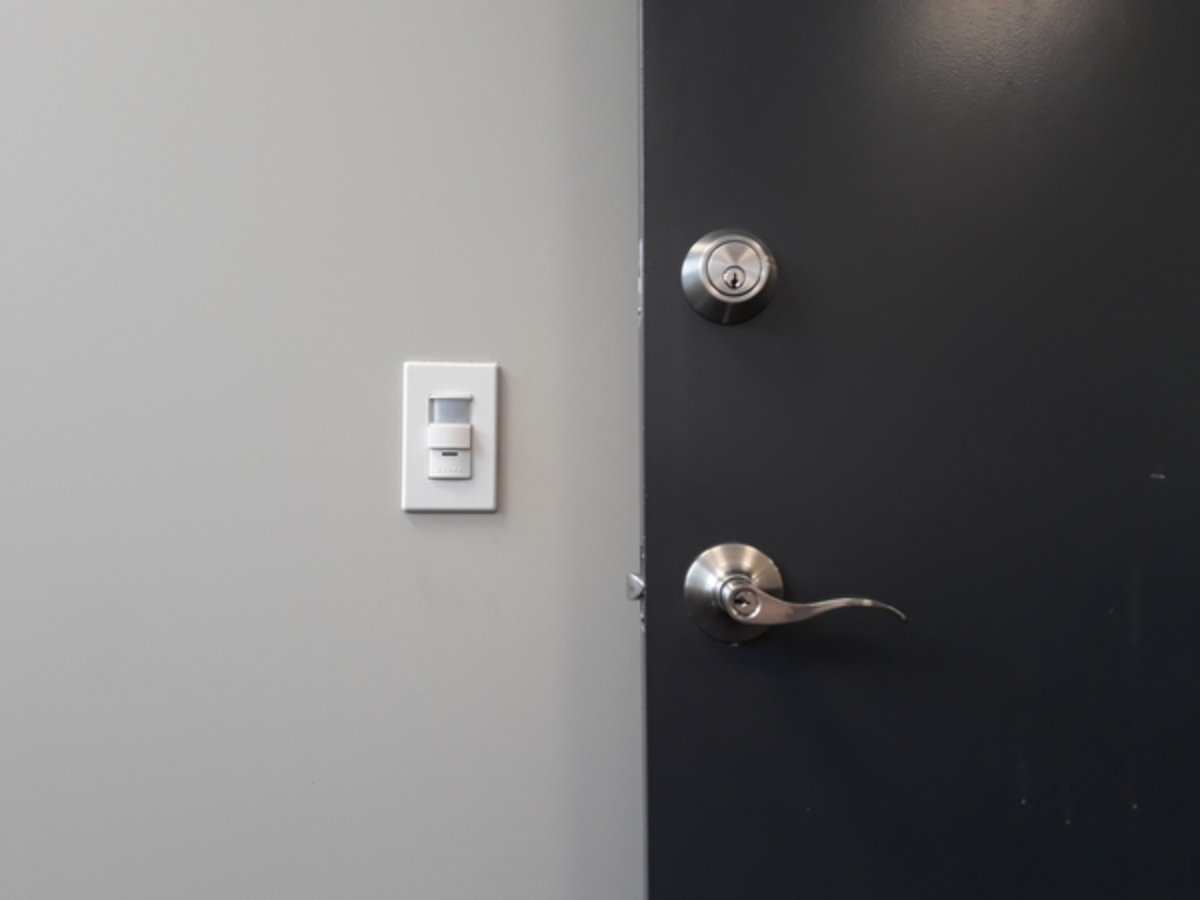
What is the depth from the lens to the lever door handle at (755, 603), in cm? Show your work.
Edges: (703, 631), (890, 606)
Actual span across the line of sight ≈ 11.8 cm
Apparent span = √((890 − 703)² + (631 − 606)²) = 189 px
Focal length ≈ 940 px
Distance = focal length × actual span / apparent span = 940 × 11.8 / 189 = 58.7 cm
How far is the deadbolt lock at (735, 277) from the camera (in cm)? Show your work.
Edges: (680, 277), (778, 277)
Actual span across the line of sight ≈ 6.4 cm
Apparent span = 778 − 680 = 98 px
Distance = focal length × actual span / apparent span = 940 × 6.4 / 98 = 61.4 cm
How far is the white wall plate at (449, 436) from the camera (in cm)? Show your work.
Edges: (450, 362), (448, 511)
Actual span across the line of sight ≈ 11.8 cm
Apparent span = √((450 − 448)² + (511 − 362)²) = 149 px
Distance = focal length × actual span / apparent span = 940 × 11.8 / 149 = 74.4 cm
